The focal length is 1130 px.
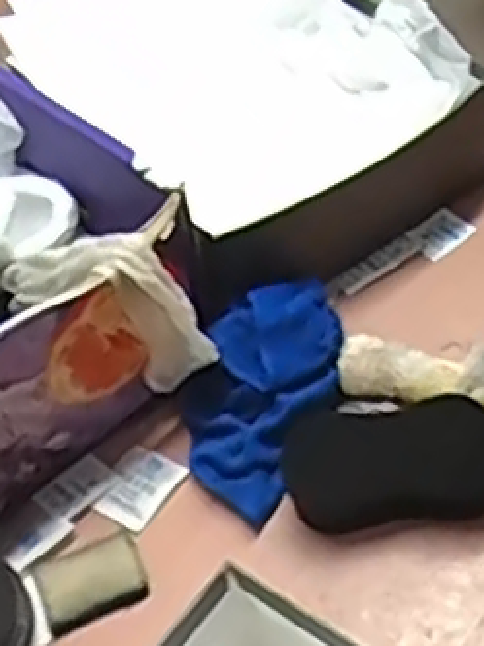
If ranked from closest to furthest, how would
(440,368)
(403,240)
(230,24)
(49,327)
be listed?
(49,327), (440,368), (403,240), (230,24)

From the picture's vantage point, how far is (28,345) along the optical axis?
646 mm

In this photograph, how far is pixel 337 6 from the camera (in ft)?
2.877

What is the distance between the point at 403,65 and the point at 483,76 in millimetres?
64

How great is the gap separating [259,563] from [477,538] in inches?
4.92

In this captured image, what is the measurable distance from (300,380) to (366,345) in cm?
5.4

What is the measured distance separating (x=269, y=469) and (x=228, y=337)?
94mm

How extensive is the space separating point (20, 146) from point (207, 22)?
0.204 meters

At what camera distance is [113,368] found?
707mm

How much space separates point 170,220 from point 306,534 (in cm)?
19.7

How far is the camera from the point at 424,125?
79.4cm

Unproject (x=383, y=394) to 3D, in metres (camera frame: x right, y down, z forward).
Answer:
(0.089, 0.044, 0.717)

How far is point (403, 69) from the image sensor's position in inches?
32.49

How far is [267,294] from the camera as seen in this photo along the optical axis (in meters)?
0.732

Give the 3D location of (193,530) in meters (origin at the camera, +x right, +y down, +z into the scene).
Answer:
(-0.028, 0.120, 0.688)

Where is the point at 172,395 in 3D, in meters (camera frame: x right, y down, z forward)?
(-0.045, 0.046, 0.746)

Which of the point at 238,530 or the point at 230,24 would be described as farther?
the point at 230,24

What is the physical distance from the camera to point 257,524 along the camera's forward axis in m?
0.679

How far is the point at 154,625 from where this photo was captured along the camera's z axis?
2.156 ft

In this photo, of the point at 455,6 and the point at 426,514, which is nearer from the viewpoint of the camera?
the point at 426,514

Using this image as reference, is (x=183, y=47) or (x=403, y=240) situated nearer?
(x=403, y=240)

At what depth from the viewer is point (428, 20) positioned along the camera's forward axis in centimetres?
80.7

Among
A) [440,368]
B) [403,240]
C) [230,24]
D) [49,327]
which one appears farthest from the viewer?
[230,24]
